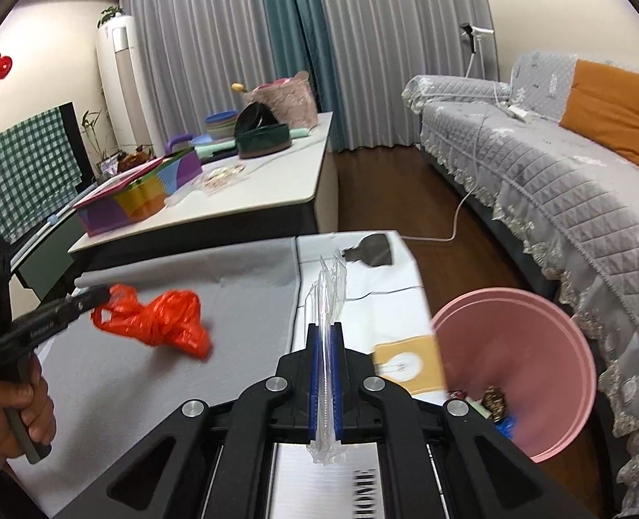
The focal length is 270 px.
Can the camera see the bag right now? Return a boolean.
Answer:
true
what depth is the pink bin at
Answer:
around 12.8in
